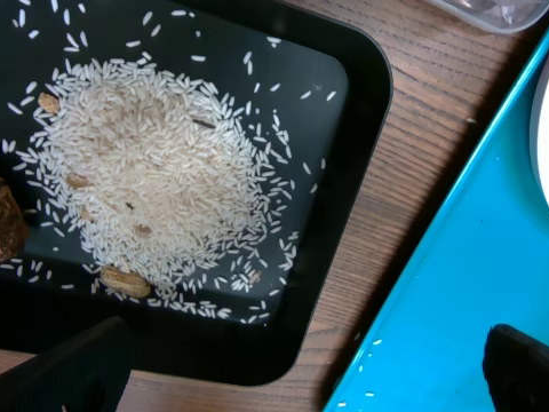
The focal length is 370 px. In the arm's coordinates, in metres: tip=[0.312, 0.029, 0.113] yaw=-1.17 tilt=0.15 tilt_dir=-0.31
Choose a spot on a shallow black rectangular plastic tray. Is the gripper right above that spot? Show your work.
Shallow black rectangular plastic tray: at (7, 314)
Where the gripper would land: (287, 198)
Offset right in the picture ~ -0.153 m
Offset up in the picture ~ -0.058 m
Picture right, in the arm's axes = (cos(yaw), sin(yaw)) = (cos(-1.17), sin(-1.17)) = (0.390, -0.921)
Picture up, in the arm's axes = (-sin(yaw), cos(yaw)) = (0.921, 0.390)
Move = offset right * picture right + offset up * picture up = -0.153 * (0.390, -0.921) + (-0.058) * (0.921, 0.390) = (-0.113, 0.118) m
Goal = tip + move = (0.312, 0.029) + (-0.113, 0.118) = (0.199, 0.147) m
Distance to move = sqrt((-0.113)**2 + 0.118**2) = 0.163 m
Lined up (within 0.02 m)? 0.163 >= 0.02, so no
